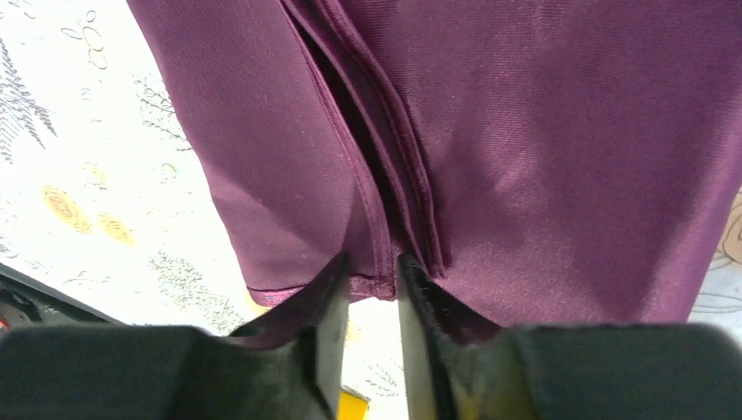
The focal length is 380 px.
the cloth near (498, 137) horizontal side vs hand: right
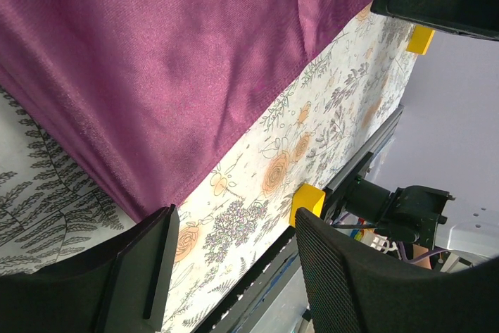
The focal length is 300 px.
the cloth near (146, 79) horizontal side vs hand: left
